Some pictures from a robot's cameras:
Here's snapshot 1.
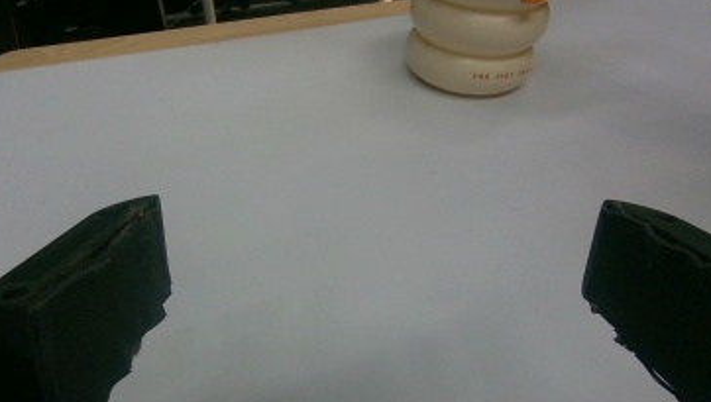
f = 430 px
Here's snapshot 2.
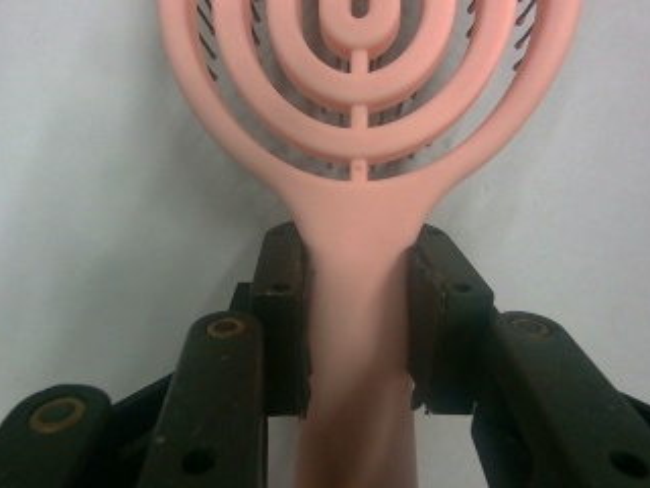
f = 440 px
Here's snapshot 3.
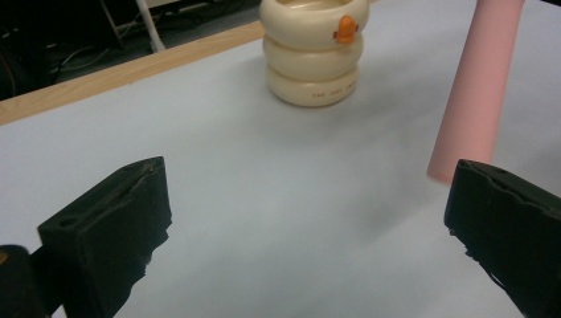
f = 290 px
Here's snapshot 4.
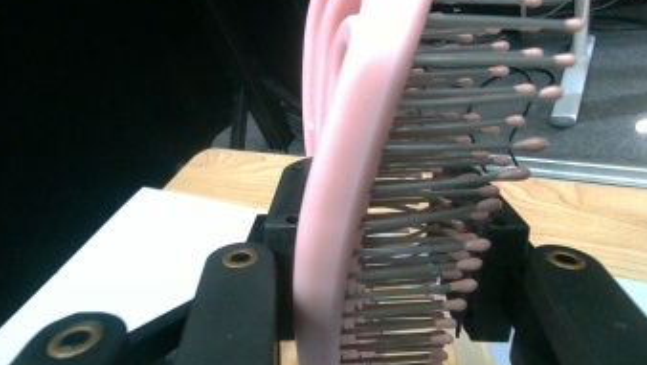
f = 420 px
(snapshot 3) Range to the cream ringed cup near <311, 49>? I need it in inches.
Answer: 10.1
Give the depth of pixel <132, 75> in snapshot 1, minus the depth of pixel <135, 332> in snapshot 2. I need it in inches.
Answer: 8.5
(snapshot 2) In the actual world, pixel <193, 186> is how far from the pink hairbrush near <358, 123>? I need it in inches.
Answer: 2.2
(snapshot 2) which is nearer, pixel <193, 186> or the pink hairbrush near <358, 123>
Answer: pink hairbrush near <358, 123>
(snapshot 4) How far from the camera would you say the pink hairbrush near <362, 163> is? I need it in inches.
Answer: 2.3
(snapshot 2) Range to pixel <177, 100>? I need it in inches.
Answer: 4.4
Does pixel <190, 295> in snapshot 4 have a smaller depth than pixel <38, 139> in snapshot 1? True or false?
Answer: False.
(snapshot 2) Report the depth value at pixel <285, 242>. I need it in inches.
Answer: 3.2
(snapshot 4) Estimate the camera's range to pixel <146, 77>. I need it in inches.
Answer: 47.2
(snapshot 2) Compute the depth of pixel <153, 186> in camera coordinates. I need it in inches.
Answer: 4.4
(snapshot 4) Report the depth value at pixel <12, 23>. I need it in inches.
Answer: 35.3
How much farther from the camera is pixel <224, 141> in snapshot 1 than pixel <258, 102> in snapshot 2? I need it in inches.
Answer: 7.8
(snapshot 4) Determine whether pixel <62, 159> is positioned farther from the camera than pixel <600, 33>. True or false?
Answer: False.
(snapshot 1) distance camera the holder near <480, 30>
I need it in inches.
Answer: 11.5
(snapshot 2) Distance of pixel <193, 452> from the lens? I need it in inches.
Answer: 1.8
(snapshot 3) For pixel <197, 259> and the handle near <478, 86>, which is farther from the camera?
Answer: pixel <197, 259>
